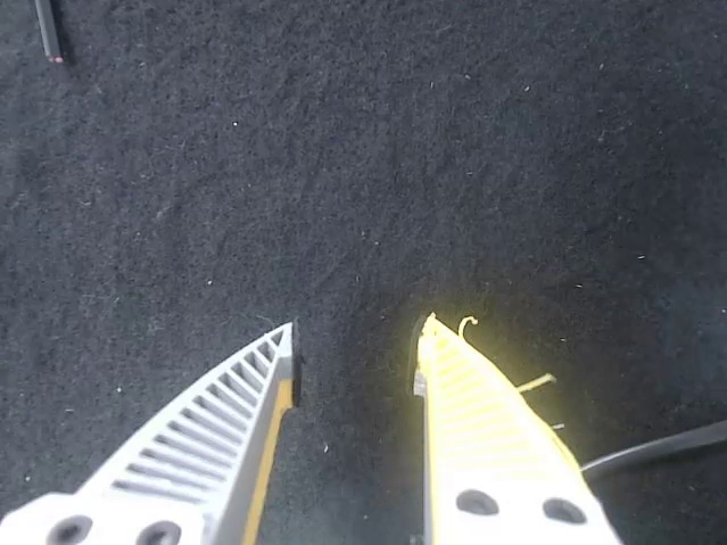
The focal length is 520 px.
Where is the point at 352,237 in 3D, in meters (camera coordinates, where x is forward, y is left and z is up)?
(0.157, 0.003, 0.011)

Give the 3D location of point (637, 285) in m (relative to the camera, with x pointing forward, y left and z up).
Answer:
(0.151, -0.079, -0.004)

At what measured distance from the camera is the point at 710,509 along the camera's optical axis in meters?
0.14

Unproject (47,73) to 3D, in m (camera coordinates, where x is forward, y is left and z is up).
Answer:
(0.170, 0.105, 0.066)

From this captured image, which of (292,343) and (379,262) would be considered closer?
(292,343)

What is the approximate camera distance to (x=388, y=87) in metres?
0.16

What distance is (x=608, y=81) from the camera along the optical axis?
6.32 inches

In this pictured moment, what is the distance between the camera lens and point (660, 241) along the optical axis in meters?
0.15

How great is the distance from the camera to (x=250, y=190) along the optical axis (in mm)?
161

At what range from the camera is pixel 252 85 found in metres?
0.17

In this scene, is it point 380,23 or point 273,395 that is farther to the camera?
point 380,23

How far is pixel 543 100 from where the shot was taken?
0.16 meters

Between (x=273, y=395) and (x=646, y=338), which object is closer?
(x=273, y=395)

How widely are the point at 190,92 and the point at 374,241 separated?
7.8 cm

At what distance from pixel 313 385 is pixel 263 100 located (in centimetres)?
9.1

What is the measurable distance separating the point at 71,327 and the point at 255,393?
0.301 ft

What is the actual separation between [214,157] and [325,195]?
3.8 centimetres

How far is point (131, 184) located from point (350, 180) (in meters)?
0.07

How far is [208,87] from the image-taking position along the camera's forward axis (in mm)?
166

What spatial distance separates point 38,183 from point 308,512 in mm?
132

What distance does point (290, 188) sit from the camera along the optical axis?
0.526 feet
